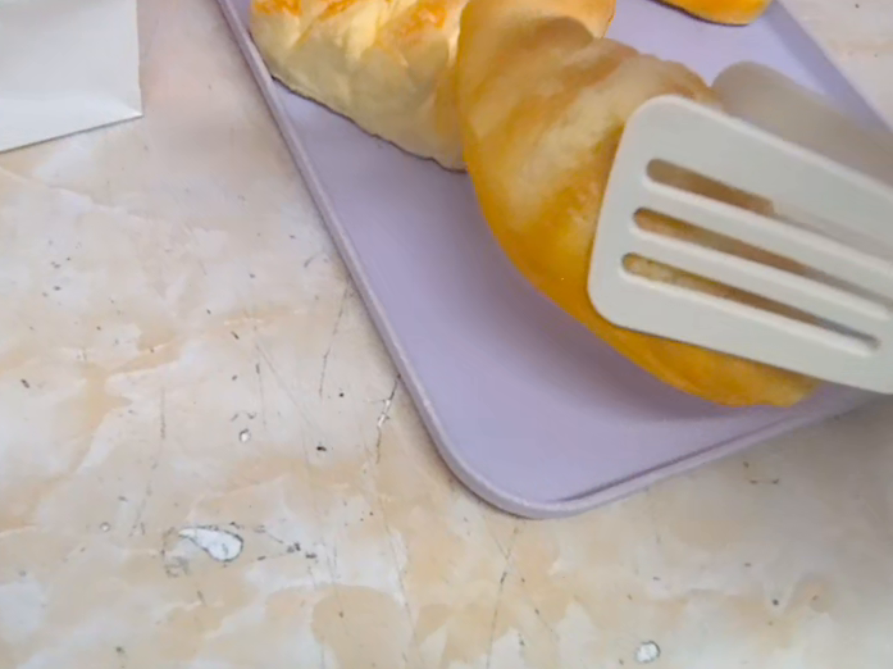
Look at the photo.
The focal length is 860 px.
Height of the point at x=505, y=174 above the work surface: 62 millimeters
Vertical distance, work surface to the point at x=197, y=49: 0 millimeters
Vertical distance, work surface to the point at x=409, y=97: 27 millimeters
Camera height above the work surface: 219 millimeters
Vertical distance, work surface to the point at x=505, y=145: 65 millimeters
